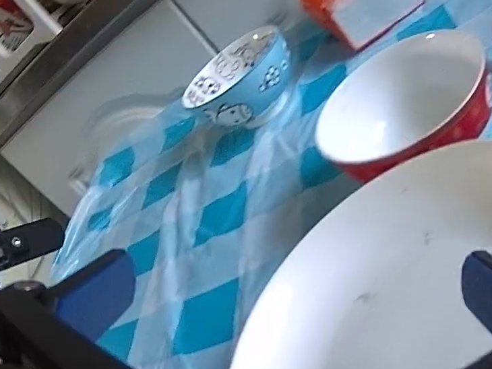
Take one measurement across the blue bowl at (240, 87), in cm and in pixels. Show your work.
Physical size ≈ 9.8 cm
Edges: (210, 119), (286, 43)
Apparent size = √((286 − 210)² + (119 − 43)²) = 107 px
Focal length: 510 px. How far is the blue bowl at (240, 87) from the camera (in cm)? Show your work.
Depth = focal length × physical size / apparent size = 510 × 9.8 / 107 = 46.7 cm
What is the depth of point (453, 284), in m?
0.199
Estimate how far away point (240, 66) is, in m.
0.534
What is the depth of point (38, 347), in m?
0.066
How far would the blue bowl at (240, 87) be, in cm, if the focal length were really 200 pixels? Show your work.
Depth = focal length × physical size / apparent size = 200 × 9.8 / 107 = 18.3 cm
